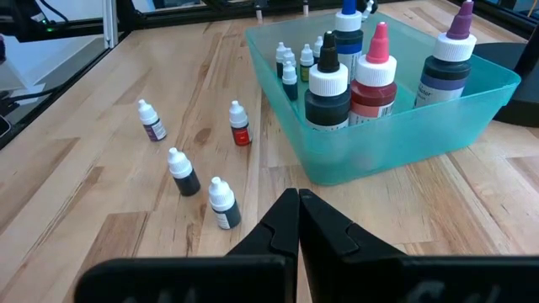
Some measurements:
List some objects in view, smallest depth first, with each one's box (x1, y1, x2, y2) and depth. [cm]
- blue paint bottle: [305, 32, 351, 131]; 19.1 cm
- red paint bottle: [349, 22, 397, 125]; 19.5 cm
- black paint bottle: [209, 177, 241, 230]; 19.9 cm
- teal plastic bin: [246, 13, 520, 185]; 21.6 cm
- purple paint bottle: [415, 0, 477, 107]; 21.8 cm
- black paint bottle: [168, 147, 200, 197]; 22.6 cm
- red paint bottle: [229, 100, 252, 146]; 27.2 cm
- blue paint bottle: [334, 0, 363, 83]; 28.8 cm
- black paint bottle: [282, 61, 298, 101]; 33.5 cm
- black paint bottle: [275, 42, 286, 78]; 34.4 cm

